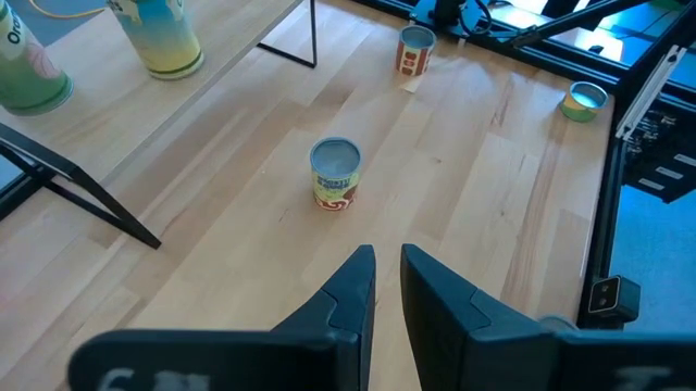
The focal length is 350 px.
fingertips to the green can at (35, 83), full move in tool frame pls
[1] 324 millimeters left, 46 millimeters up and 266 millimeters forward
[2] 324 millimeters left, 46 millimeters down and 266 millimeters forward
[3] 324 millimeters right, 46 millimeters down and 266 millimeters forward
[4] 324 millimeters right, 46 millimeters up and 266 millimeters forward
1
How far in the gripper's pointing direction does the yellow-green can at (334, 155) lie beyond the fingertips?
[1] 741 millimeters
[2] 341 millimeters
2
How far do I shift left or right to line up with the yellow-green can at (334, 155)?
[1] 32 millimeters right
[2] 32 millimeters left
2
